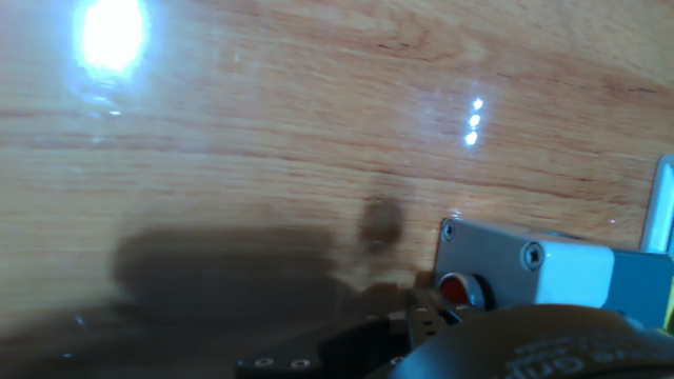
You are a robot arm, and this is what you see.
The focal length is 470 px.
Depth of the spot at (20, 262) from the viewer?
7.4in

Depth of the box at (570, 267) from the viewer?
7.6in

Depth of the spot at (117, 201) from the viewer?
7.8in

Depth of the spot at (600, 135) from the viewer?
11.7in

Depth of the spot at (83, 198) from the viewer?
7.6in

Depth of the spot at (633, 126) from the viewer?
12.1in

